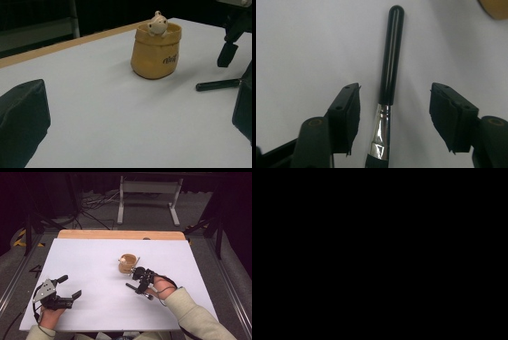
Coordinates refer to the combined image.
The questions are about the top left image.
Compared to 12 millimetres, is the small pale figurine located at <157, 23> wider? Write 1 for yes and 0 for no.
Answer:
1
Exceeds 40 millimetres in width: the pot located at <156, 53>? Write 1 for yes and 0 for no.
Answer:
1
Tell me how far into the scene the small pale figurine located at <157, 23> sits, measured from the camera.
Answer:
Its depth is about 283 millimetres.
